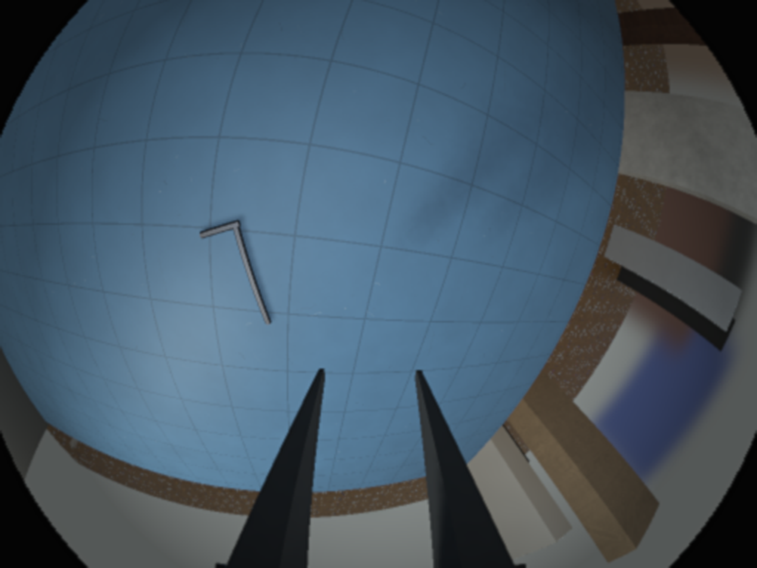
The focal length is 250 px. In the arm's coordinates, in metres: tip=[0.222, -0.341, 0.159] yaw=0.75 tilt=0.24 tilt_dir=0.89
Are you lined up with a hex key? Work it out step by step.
Hex key: pixel (244, 258)
Spot straight below the gripper: (348, 305)
Gap right in the image: about -0.067 m
Gap up in the image: about 0.044 m
Image right, in the arm's axes = (cos(yaw), sin(yaw)) = (cos(0.75), sin(0.75)) = (0.732, 0.682)
Image up, in the arm's axes = (-sin(yaw), cos(yaw)) = (-0.682, 0.732)
Move = gap right * image right + gap up * image up = -0.067 * (0.732, 0.682) + 0.044 * (-0.682, 0.732) = (-0.079, -0.013) m
Target = tip + move = (0.222, -0.341) + (-0.079, -0.013) = (0.143, -0.354) m
Distance to move = sqrt((-0.079)^2 + (-0.013)^2) = 0.080 m
Lined up (within 0.02 m)? 0.080 >= 0.02, so no
